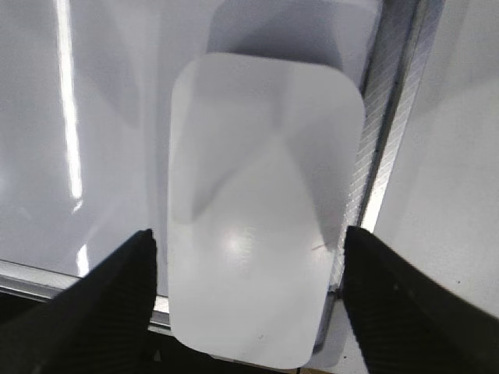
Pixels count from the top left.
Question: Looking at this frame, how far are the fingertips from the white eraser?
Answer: 21 millimeters.

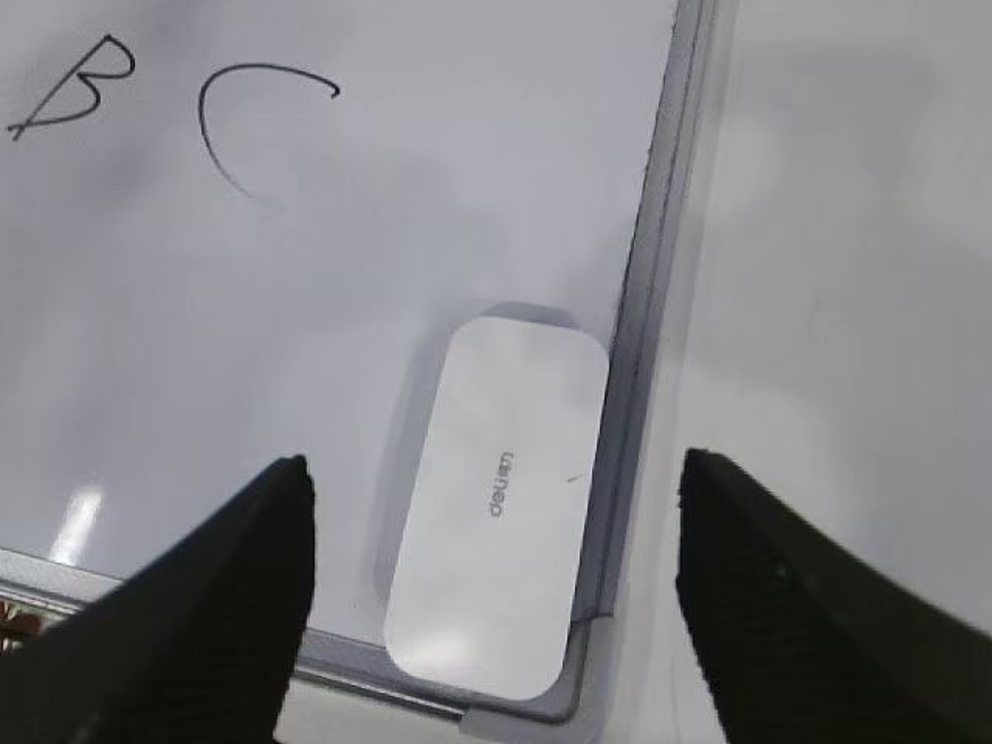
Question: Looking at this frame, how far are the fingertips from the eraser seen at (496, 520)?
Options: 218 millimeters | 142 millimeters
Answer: 142 millimeters

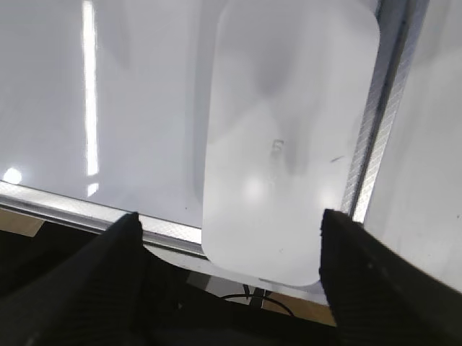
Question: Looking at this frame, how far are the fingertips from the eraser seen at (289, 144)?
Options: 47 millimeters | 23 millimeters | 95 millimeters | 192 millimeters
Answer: 47 millimeters

